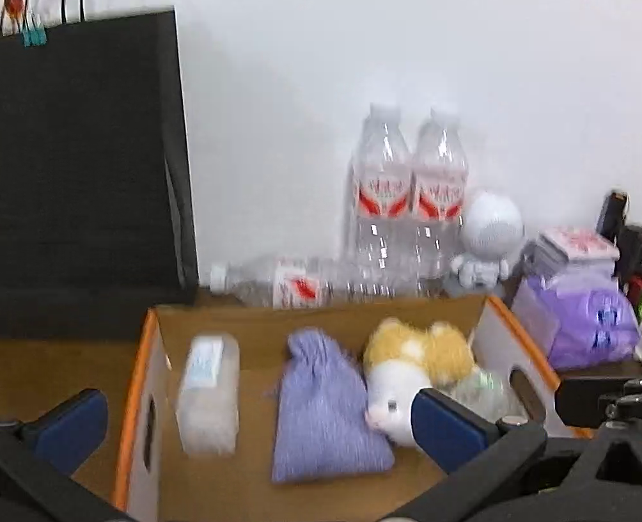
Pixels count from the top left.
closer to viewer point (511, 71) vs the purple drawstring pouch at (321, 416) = the purple drawstring pouch at (321, 416)
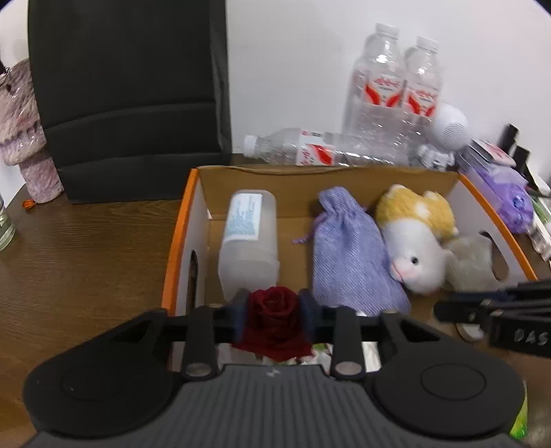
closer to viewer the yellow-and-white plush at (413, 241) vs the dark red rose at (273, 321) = the dark red rose
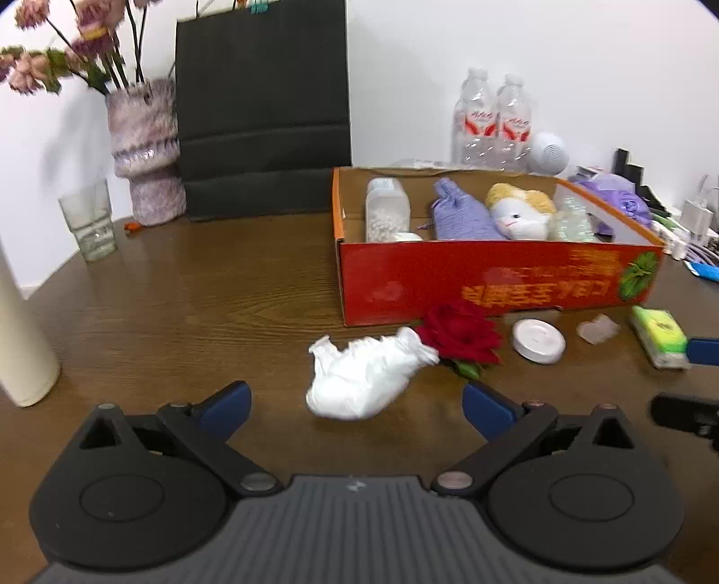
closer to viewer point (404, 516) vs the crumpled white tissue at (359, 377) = point (404, 516)
